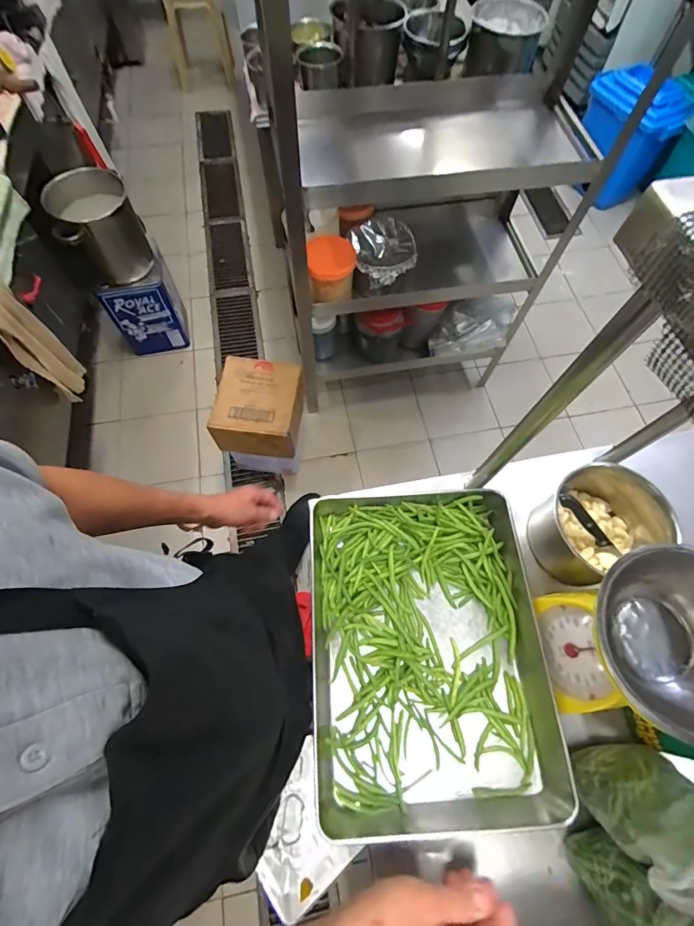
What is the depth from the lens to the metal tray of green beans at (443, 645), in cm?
53.6
